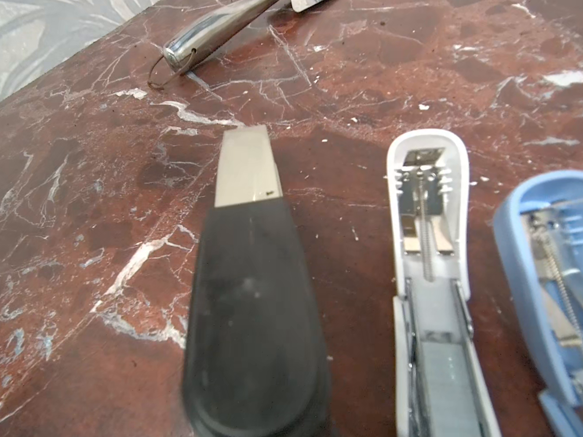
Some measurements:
Operator: Which way should the gripper move sideways to back away from the grey block seen at 448,375, right or left, from the camera's view?
Robot: Left.
Operator: Suppose the picture is drawn on a screen starting at its bottom row. Which shows up first, the grey block seen at 448,375 or the white stapler seen at 435,283?
Robot: The grey block.
Operator: Would pulling the grey block seen at 448,375 toward the blue stapler seen at 566,292 mean dragging it to the right in the image?
Robot: Yes.
Operator: If the white stapler seen at 435,283 slid a bit leftward in the camera's view, would the room between it and the gripper become smaller or larger?
Robot: Smaller.
Operator: If the blue stapler seen at 566,292 gets towed away from the middle of the image, which side goes first, right or left?
Robot: Right.
